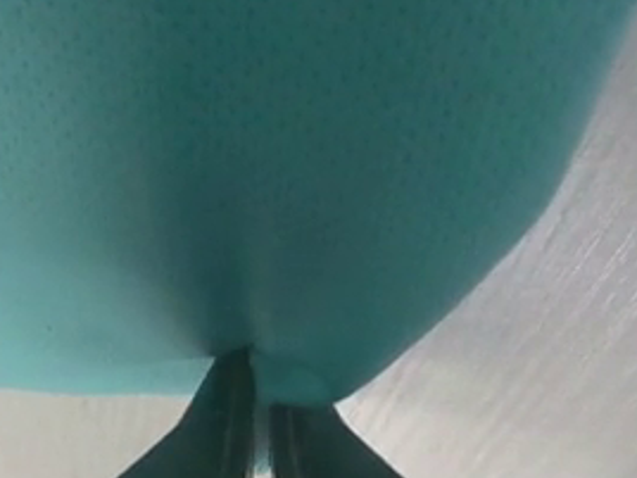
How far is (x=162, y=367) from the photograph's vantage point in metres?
0.153

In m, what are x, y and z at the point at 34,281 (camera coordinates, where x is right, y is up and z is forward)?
(-0.044, -0.007, 0.139)

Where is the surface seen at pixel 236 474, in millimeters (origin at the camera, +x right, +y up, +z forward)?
(-8, -23, 90)

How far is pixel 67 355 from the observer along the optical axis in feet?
0.512

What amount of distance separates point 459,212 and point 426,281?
0.047 feet

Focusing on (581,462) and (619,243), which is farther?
(581,462)

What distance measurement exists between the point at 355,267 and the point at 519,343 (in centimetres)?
2.7

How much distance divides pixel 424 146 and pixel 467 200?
0.010 meters

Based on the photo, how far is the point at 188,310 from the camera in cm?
13.8

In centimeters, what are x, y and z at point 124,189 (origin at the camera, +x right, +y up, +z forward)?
(-2.6, 0.7, 12.1)

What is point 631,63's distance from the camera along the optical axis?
0.312 feet

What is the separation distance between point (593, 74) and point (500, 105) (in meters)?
0.011

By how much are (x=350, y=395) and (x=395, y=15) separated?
73 millimetres

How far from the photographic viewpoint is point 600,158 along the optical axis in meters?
0.105

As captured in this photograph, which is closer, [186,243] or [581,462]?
[186,243]

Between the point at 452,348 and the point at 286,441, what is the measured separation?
4.4 cm

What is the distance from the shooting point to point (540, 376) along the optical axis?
0.138m

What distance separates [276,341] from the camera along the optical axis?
0.142 metres

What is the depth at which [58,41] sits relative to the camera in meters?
0.104

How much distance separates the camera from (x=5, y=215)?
128 millimetres

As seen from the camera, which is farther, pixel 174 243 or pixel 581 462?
pixel 581 462
